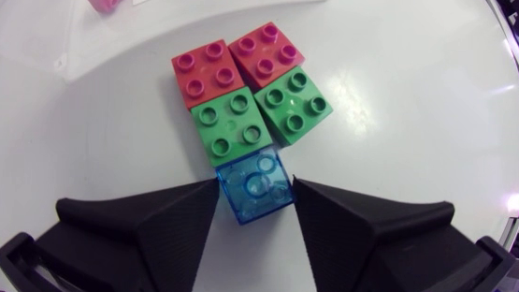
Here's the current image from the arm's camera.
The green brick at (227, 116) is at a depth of 10.3 centimeters.
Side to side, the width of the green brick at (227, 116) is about 3.1 centimeters.
